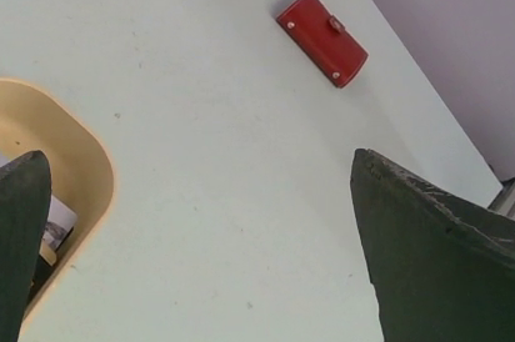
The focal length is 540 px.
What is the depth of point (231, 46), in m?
0.513
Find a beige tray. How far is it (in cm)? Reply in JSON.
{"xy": [1, 105], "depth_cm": 31.0}
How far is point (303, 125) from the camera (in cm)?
51.7
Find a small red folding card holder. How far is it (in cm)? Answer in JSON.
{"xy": [310, 24], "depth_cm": 59.2}
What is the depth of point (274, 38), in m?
0.569
